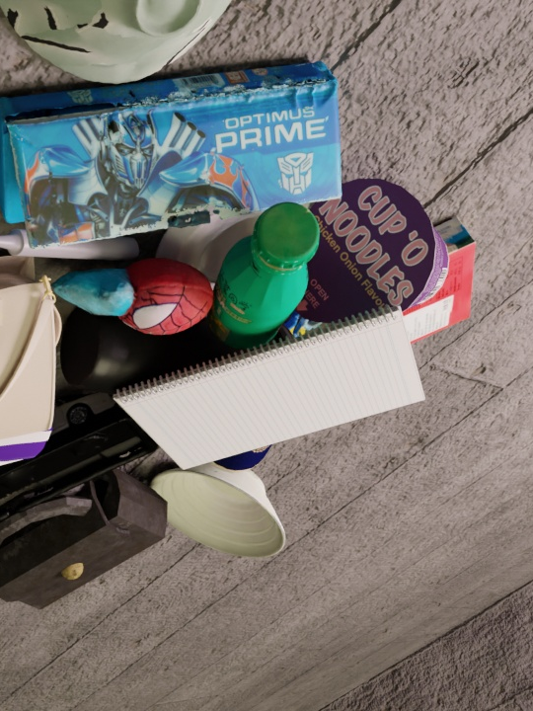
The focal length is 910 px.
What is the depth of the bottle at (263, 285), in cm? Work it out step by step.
Edge pixels: (289, 203), (239, 349)
Actual span ≈ 12.0 cm
Span in the image = √((289 − 239)² + (349 − 203)²) = 154 px
Distance = focal length × actual span / span in the image = 910 × 12.0 / 154 = 70.9 cm
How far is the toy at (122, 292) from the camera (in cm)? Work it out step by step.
Edge pixels: (57, 296), (206, 278)
Actual span ≈ 12.0 cm
Span in the image = √((206 − 57)² + (296 − 278)²) = 150 px
Distance = focal length × actual span / span in the image = 910 × 12.0 / 150 = 72.8 cm
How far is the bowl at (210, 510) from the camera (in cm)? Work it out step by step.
Edge pixels: (151, 487), (275, 511)
Actual span ≈ 15.4 cm
Span in the image = √((275 − 151)² + (511 − 487)²) = 126 px
Distance = focal length × actual span / span in the image = 910 × 15.4 / 126 = 111.2 cm
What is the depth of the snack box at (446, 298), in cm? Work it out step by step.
Edge pixels: (459, 220), (411, 343)
Actual span ≈ 13.7 cm
Span in the image = √((459 − 411)² + (343 − 220)²) = 132 px
Distance = focal length × actual span / span in the image = 910 × 13.7 / 132 = 94.4 cm
